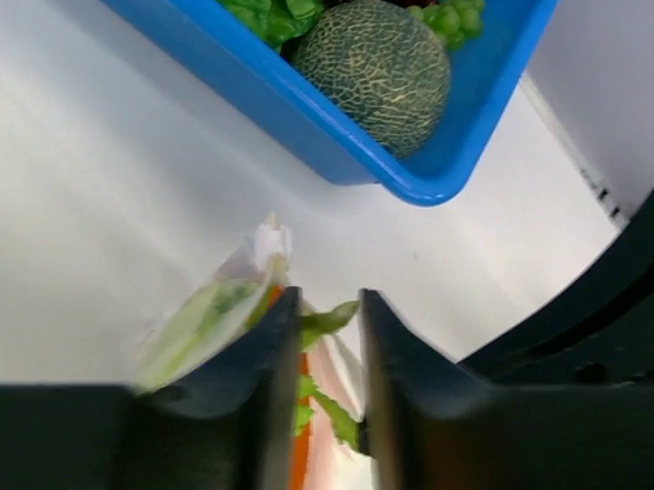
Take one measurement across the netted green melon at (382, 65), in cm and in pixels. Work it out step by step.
Actual size ~ 10.4 cm
Edge pixels: (324, 13), (439, 117)
Size in the image = sqrt((439 - 324)**2 + (117 - 13)**2) = 155 px
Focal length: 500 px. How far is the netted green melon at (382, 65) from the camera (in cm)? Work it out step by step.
Depth = focal length * actual size / size in the image = 500 * 10.4 / 155 = 33.5 cm
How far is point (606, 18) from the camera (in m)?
0.515
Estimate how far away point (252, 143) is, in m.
0.401
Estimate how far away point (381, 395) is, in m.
0.089
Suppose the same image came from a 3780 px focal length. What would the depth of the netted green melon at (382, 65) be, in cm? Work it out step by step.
Depth = focal length * actual size / size in the image = 3780 * 10.4 / 155 = 253.6 cm
